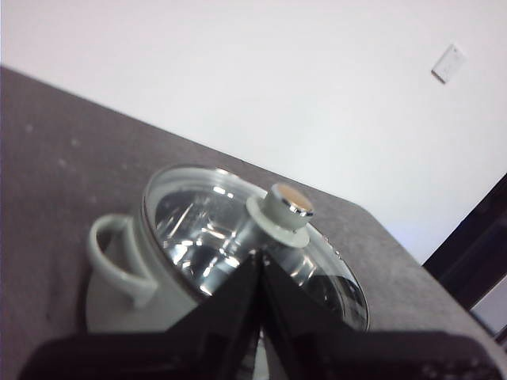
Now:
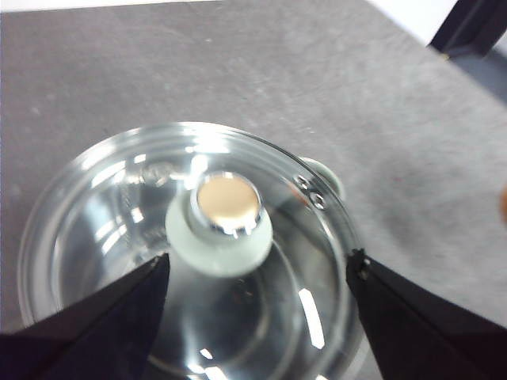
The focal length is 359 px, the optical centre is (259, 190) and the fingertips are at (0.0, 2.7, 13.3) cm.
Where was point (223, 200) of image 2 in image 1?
[292, 195]
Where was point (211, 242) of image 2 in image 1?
[274, 221]
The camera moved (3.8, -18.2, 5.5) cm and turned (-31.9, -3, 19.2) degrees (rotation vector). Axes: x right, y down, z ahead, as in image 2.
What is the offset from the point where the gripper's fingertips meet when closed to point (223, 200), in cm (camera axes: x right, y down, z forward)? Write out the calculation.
Match in image 1: (292, 195)
Lens distortion: small
Without the rotation = (292, 195) rotated by (31.9, 3, -19.2) degrees = (280, -41)
Shift in y = -41 - 200 = -241 px
Pixels from centre = -41 - 190 = -231 px
Depth = (focal length · move down - pixels from centre · move ahead) / shift = (359 · (-18.2) - (-231) · 5.5) / (-241) = (-6533.8 - (-1270.5)) / (-241) = -5263.3 / (-241) = 21.8 cm
Right of the camera = (x - centre x) · depth / focal length = (223 - 259) · 21.8 / 359 = -2.2 cm
Down from the camera = (y - centre y) · depth / focal length = (200 - 190) · 21.8 / 359 = 0.6 cm
Offset = (right, down, depth) - fingertips = (-2.2, 0.6, 21.8) - (0.0, 2.7, 13.3) = (-2.2, -2.1, 8.5) cm
Between the fingers? no
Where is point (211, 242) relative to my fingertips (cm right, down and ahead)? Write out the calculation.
Match in image 1: (274, 221)
Lens distortion: small
Without the rotation = (274, 221) rotated by (31.9, 3, -19.2) degrees = (270, 0)
Shift in y = 0 - 242 = -242 px
Pixels from centre = 0 - 190 = -190 px
Depth = (focal length · move down - pixels from centre · move ahead) / shift = (359 · (-18.2) - (-190) · 5.5) / (-242) = (-6533.8 - (-1045)) / (-242) = -5488.8 / (-242) = 22.7 cm
Right of the camera = (x - centre x) · depth / focal length = (211 - 259) · 22.7 / 359 = -3.0 cm
Down from the camera = (y - centre y) · depth / focal length = (242 - 190) · 22.7 / 359 = 3.3 cm
Offset = (right, down, depth) - fingertips = (-3.0, 3.3, 22.7) - (0.0, 2.7, 13.3) = (-3.0, 0.6, 9.4) cm
Between the fingers? no
